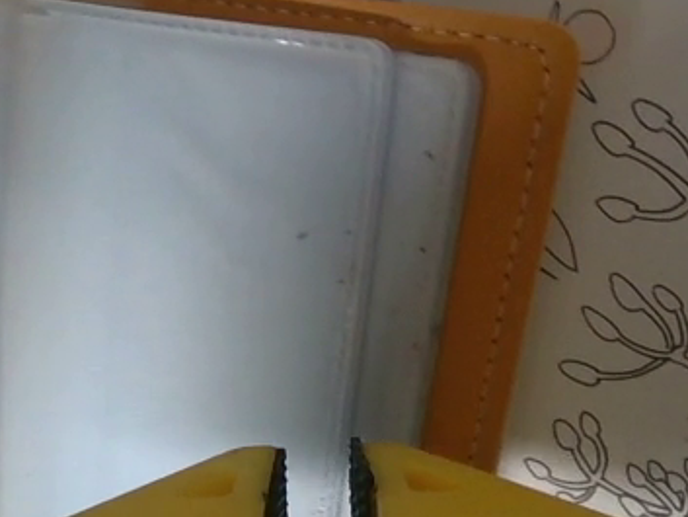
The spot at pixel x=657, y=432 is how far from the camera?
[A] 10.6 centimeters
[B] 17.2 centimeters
A
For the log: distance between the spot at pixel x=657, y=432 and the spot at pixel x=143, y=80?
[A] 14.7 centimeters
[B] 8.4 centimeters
B
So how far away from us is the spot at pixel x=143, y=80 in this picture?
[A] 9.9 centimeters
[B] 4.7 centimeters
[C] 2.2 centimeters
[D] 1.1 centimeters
A
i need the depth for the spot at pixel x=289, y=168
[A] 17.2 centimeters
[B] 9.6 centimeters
B
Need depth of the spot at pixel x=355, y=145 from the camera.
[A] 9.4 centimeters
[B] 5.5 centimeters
A
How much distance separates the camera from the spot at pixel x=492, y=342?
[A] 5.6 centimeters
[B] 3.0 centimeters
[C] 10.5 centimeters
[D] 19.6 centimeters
C
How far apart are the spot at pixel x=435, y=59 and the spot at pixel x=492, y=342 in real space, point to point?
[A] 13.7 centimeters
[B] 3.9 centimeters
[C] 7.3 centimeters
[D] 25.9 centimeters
B
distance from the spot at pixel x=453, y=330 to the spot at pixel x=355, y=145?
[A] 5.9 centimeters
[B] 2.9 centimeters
B
